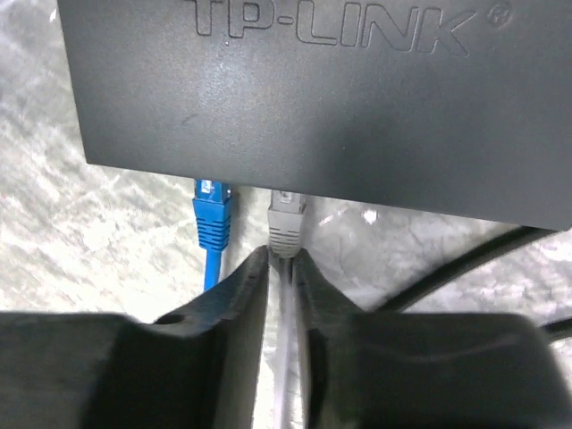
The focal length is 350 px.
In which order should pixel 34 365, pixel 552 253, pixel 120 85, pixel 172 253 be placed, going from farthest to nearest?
pixel 172 253, pixel 552 253, pixel 120 85, pixel 34 365

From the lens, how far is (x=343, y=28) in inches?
3.55

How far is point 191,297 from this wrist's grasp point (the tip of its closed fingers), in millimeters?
57

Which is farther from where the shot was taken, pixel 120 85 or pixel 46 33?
pixel 46 33

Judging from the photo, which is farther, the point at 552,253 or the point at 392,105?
the point at 552,253

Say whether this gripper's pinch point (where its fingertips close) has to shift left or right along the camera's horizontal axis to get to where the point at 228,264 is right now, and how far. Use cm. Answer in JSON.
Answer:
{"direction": "left", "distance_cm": 2.4}

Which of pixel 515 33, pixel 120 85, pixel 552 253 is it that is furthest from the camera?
pixel 552 253

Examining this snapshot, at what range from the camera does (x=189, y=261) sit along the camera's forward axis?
0.545 feet

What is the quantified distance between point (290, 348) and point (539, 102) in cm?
14.5

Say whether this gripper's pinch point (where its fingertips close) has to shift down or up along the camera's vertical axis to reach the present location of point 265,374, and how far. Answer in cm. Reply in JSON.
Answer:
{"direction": "down", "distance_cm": 6.8}

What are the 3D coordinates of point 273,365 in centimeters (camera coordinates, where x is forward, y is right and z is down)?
(18.4, -1.0, 8.0)

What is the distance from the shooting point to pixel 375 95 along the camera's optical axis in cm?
9.5

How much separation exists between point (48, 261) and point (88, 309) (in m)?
0.034

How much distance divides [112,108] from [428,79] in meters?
0.096

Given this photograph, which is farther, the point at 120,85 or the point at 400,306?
the point at 400,306

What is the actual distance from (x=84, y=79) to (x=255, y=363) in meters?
0.103

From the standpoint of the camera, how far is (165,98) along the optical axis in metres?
0.107

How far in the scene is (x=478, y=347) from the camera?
0.105 feet

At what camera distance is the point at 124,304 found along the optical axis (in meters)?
0.187

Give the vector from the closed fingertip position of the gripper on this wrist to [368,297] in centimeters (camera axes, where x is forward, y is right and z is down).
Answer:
(0.5, 3.9, 1.9)

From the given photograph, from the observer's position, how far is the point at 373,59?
9.2cm

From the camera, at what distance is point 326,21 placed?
90 mm

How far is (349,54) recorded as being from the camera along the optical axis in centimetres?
9.3

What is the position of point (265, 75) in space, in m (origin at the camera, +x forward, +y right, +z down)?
(0.099, -0.008, -0.039)

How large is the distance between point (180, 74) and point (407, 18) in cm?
6.4

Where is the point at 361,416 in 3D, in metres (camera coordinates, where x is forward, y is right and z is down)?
(0.029, 0.006, 0.017)
